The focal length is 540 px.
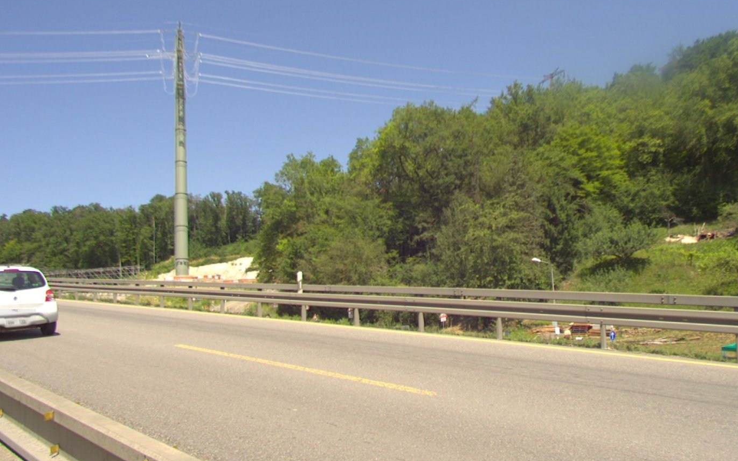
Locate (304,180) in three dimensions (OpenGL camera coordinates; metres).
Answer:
(-9.26, 7.06, -79.00)

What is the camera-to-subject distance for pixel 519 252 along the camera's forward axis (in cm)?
4730

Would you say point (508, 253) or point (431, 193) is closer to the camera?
point (508, 253)

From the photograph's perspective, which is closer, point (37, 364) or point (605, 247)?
point (37, 364)

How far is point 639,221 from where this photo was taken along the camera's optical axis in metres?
60.9

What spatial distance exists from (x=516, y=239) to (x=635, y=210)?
21.8 m

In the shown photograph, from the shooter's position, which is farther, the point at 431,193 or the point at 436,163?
the point at 436,163

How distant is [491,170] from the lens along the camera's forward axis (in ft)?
198

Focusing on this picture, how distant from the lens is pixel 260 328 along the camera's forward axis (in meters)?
12.4

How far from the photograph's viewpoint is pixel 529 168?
5633cm

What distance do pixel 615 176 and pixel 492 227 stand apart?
25.1 meters

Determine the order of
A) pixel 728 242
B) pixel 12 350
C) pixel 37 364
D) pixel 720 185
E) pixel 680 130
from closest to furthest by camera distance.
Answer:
pixel 37 364 → pixel 12 350 → pixel 728 242 → pixel 720 185 → pixel 680 130

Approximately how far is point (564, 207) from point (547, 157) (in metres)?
10.7

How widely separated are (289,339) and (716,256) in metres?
42.5

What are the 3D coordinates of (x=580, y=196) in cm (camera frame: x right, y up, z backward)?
(2387, 373, -6004)

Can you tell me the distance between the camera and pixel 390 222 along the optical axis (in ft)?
244

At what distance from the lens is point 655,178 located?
208ft

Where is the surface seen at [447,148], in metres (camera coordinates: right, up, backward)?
(9.20, 9.28, -62.58)

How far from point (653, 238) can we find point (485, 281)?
54.7ft

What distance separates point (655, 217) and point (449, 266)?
26303mm

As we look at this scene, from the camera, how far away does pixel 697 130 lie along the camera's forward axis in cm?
5644

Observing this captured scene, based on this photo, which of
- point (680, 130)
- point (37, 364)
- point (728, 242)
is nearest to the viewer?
point (37, 364)

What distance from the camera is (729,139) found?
179 ft
